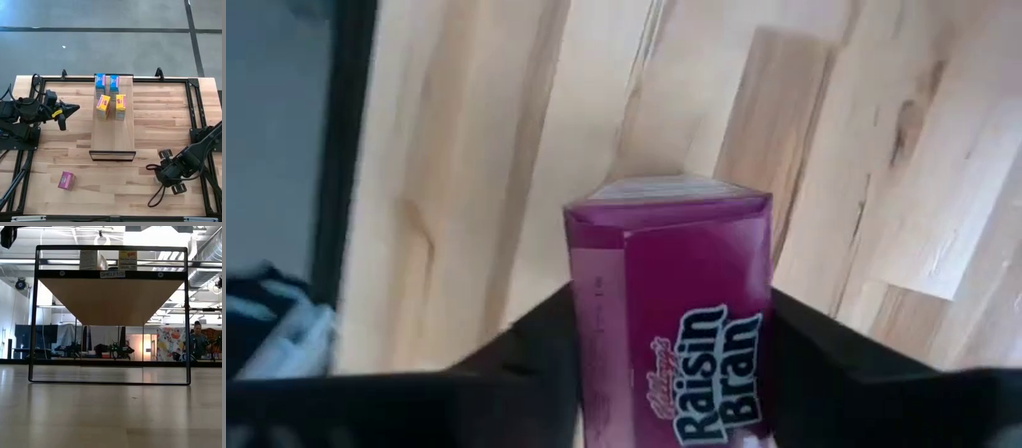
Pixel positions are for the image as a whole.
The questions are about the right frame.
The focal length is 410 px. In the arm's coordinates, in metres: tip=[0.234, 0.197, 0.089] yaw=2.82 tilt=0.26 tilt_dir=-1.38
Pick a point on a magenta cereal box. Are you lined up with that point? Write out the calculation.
Magenta cereal box: at (671, 310)
Going straight down, the gripper lands at: (668, 294)
Offset right in the picture ≈ 0.001 m
Offset up in the picture ≈ 0.009 m, ignoring height (the point only appears below the landing spot because of the viewpoint)
Picture right, in the arm's axes = (cos(yaw), sin(yaw)) = (cos(2.82), sin(2.82)) = (-0.949, 0.316)
Picture up, in the arm's axes = (-sin(yaw), cos(yaw)) = (-0.316, -0.949)
Move = offset right · picture right + offset up · picture up = 0.001 · (-0.949, 0.316) + 0.009 · (-0.316, -0.949) = (-0.004, -0.008) m
Target = tip + move = (0.234, 0.197) + (-0.004, -0.008) = (0.230, 0.189) m
Distance to move = √((-0.004)² + (-0.008)²) = 0.009 m
Lined up (within 0.02 m)? 0.009 < 0.02, so yes
